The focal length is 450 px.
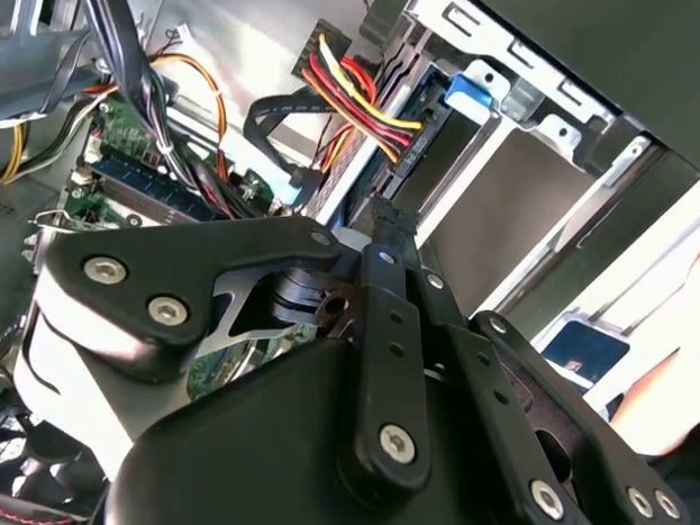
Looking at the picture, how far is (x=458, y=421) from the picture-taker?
0.083 meters

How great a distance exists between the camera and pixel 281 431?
0.213 feet

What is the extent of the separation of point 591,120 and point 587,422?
0.111 meters

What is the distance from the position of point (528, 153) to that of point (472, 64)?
0.124 metres

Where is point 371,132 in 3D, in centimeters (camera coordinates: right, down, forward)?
(0.8, -4.9, 16.6)

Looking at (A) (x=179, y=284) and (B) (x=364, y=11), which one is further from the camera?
(B) (x=364, y=11)

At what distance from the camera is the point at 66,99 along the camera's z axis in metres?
0.301

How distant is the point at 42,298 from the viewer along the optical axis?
69 millimetres

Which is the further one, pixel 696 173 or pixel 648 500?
pixel 696 173

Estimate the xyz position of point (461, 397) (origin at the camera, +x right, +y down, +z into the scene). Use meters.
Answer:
(0.021, 0.026, 0.085)

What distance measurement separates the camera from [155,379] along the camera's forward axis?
71mm

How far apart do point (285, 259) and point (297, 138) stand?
23.8 cm

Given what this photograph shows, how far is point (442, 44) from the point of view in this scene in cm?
17.2

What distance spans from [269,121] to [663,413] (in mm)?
500

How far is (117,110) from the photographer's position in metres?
0.297

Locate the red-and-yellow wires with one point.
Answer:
(357, 98)

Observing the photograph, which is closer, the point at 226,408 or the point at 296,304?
the point at 226,408

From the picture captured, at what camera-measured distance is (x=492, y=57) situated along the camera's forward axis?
0.154 metres
